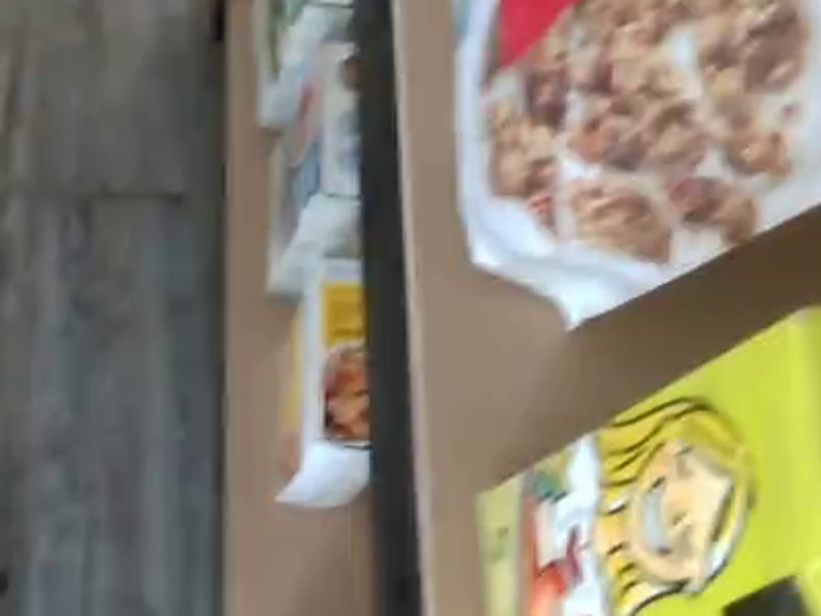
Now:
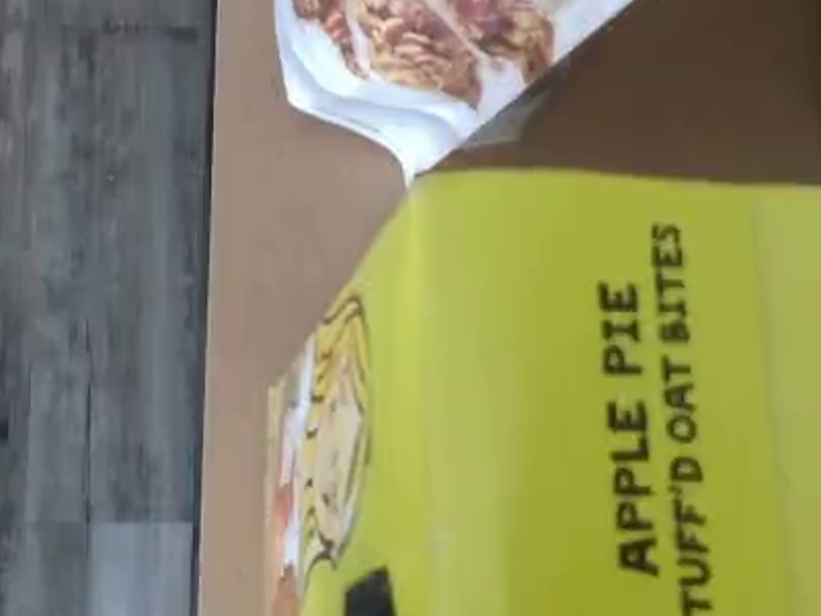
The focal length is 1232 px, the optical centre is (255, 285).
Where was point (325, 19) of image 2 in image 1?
[528, 197]
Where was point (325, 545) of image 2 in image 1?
[670, 585]
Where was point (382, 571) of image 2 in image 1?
[788, 579]
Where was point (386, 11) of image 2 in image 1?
[599, 192]
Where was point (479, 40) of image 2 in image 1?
[683, 215]
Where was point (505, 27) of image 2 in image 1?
[711, 207]
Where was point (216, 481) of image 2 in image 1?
[441, 573]
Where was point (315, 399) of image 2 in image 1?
[611, 484]
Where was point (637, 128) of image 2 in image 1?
[744, 284]
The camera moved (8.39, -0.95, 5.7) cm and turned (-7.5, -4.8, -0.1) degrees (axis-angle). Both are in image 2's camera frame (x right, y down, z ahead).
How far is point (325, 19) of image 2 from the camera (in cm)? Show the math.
Same point in image 1: (528, 197)
Lens distortion: small
Without the rotation = (528, 197) rotated by (7.5, 4.8, 0.1) degrees = (645, 29)
Shift in x = 645 - 325 = 320 px
Pixels from centre = 645 - 255 = 390 px
Depth = (focal length × move right - pixels from centre × move ahead) / shift = (1232 × 8.39 - 390 × 5.7) / 320 = (10336.48 - 2223) / 320 = 8113.48 / 320 = 25.4 cm
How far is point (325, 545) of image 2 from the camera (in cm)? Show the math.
Same point in image 1: (670, 585)
Lens distortion: small
Without the rotation = (670, 585) rotated by (7.5, 4.8, 0.1) degrees = (777, 426)
Shift in x = 777 - 325 = 452 px
Pixels from centre = 777 - 255 = 522 px
Depth = (focal length × move right - pixels from centre × move ahead) / shift = (1232 × 8.39 - 522 × 5.7) / 452 = (10336.48 - 2975.4) / 452 = 7361.08 / 452 = 16.3 cm
